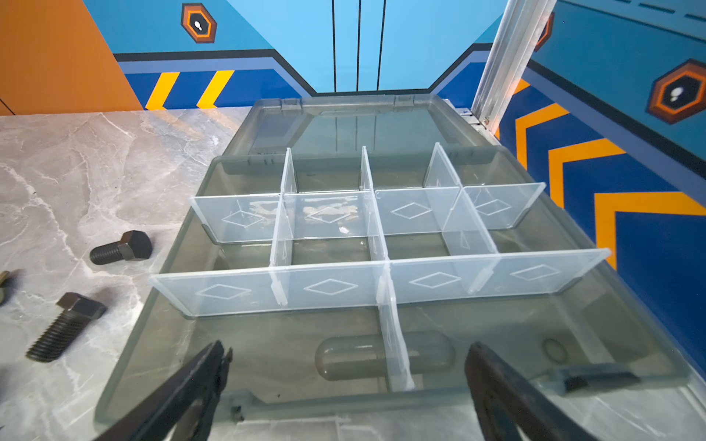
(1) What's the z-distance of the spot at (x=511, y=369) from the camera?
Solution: The camera is 7.6cm from the spot at (x=511, y=369).
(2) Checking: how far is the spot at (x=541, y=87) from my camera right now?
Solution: 35.3cm.
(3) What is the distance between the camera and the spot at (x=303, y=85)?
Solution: 41.2cm from the camera.
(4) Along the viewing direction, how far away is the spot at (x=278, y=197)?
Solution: I'd estimate 19.1cm.
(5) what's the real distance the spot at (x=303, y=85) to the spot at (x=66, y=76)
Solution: Best guess: 35.4cm.
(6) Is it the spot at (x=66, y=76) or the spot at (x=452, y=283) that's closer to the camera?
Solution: The spot at (x=452, y=283).
